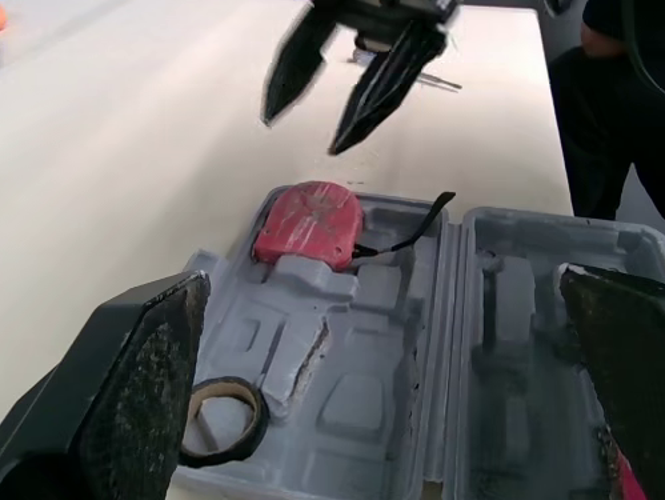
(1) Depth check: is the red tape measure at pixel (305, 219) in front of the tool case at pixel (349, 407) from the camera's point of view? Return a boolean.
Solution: false
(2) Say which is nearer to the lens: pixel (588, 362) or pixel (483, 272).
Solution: pixel (588, 362)
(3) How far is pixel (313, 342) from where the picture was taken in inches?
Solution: 10.4 inches
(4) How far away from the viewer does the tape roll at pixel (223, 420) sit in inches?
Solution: 9.2 inches
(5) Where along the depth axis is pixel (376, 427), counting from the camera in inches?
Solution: 9.1 inches
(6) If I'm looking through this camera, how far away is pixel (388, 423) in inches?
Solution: 9.1 inches
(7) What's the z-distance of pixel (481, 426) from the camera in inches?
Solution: 8.9 inches
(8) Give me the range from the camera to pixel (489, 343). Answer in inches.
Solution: 10.2 inches
